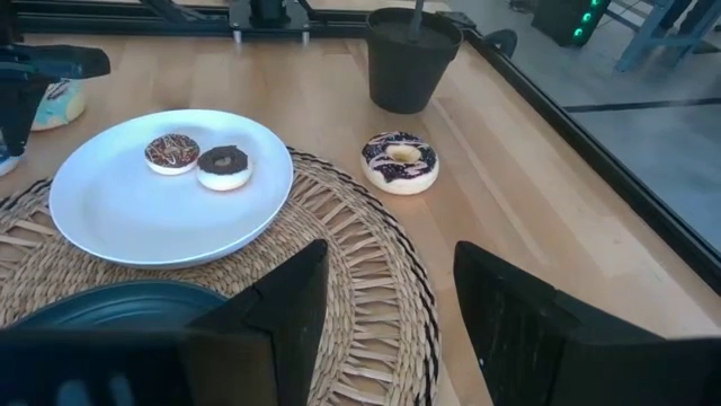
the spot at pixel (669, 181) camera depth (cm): 202.3
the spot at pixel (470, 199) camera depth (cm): 39.2
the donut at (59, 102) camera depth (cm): 38.4
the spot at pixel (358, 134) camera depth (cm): 44.6
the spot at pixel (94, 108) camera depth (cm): 42.0
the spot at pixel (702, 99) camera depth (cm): 282.1
